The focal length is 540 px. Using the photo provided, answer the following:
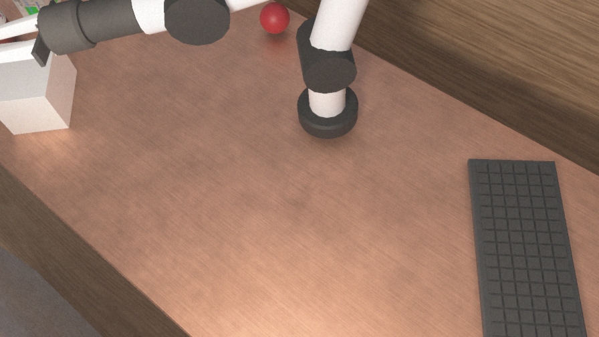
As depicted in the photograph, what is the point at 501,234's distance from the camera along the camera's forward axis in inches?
30.41

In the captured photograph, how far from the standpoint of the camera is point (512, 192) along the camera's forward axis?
2.639 feet

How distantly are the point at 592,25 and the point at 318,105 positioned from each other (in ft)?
1.798

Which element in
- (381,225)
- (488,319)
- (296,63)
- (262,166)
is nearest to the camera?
(488,319)

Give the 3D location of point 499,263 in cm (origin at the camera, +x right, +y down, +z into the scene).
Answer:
(27.9, 13.3, 75.2)

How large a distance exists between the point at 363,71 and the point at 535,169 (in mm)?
332

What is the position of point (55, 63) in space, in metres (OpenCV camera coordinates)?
(-0.416, -0.179, 0.920)

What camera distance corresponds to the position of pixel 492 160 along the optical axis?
32.98 inches

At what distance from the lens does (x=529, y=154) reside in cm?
85.4

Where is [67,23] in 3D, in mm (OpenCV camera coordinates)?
(-277, -173, 643)

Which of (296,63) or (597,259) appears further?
(296,63)

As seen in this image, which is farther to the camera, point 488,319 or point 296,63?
point 296,63

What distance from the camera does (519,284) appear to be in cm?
73.4

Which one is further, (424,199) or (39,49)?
(424,199)

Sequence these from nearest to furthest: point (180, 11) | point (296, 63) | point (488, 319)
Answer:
1. point (180, 11)
2. point (488, 319)
3. point (296, 63)

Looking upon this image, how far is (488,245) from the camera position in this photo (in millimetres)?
766

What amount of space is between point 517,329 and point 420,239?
175mm

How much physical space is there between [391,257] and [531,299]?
0.193 metres

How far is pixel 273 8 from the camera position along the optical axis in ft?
3.206

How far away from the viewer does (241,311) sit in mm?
759

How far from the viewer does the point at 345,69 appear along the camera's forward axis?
75.9 cm

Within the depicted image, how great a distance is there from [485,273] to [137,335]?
121.0 cm

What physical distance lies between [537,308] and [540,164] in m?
0.230
